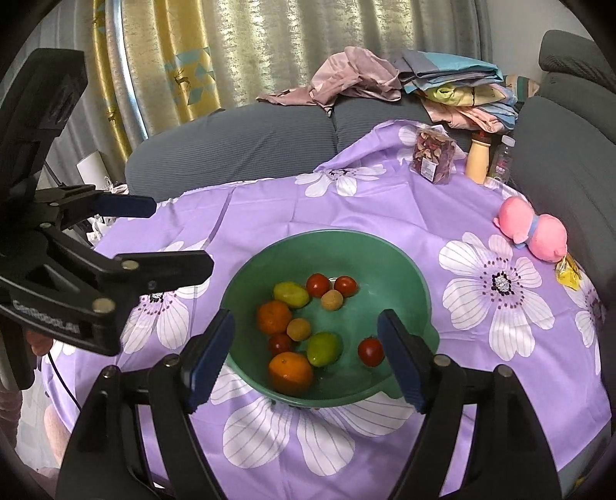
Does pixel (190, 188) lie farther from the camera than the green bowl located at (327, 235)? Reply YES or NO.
YES

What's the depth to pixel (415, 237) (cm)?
33.8cm

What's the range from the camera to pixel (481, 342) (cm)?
21.8cm

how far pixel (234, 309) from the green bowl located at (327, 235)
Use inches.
5.5in

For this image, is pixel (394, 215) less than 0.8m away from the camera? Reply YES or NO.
YES

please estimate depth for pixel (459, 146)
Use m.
0.535m

